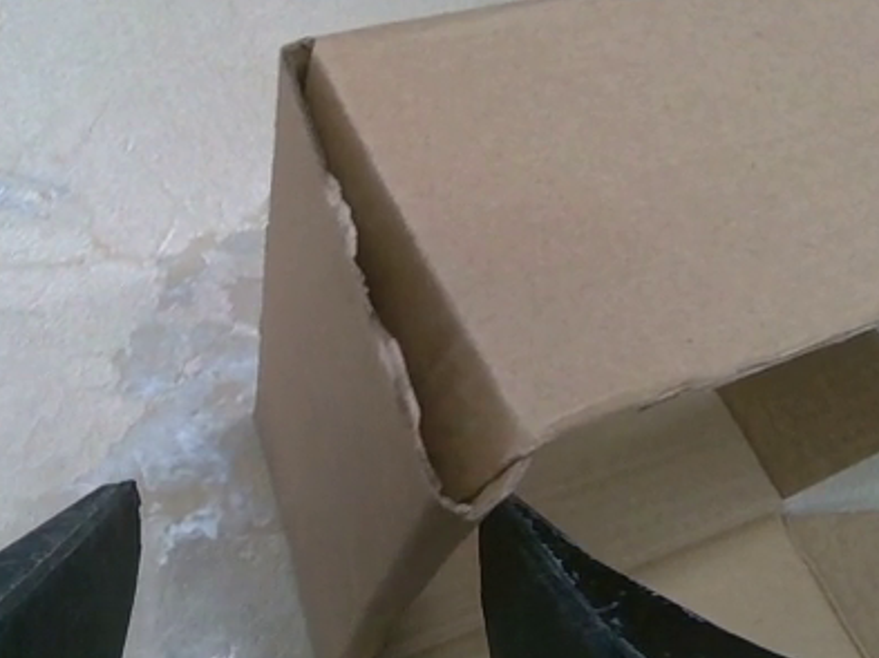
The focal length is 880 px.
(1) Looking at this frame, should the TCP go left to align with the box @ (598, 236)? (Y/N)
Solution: N
